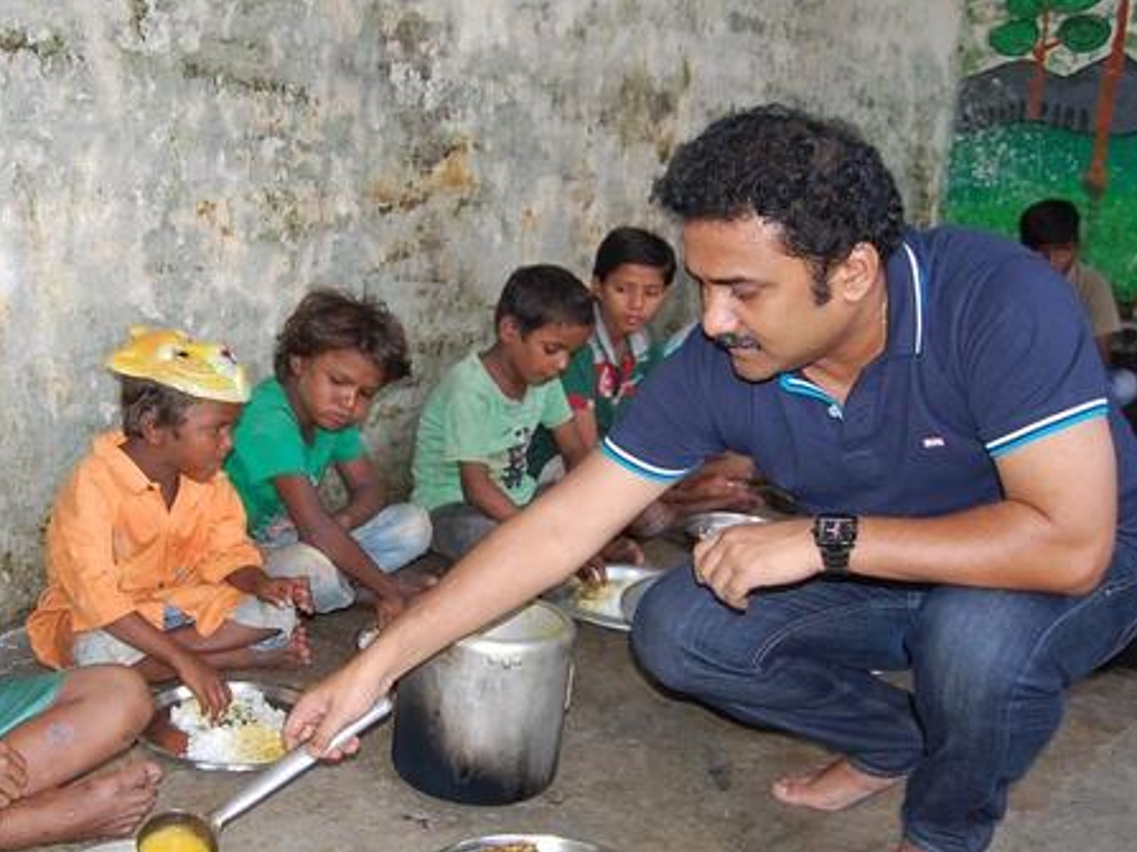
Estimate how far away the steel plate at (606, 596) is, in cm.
386.7
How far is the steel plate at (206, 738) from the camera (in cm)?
296.7
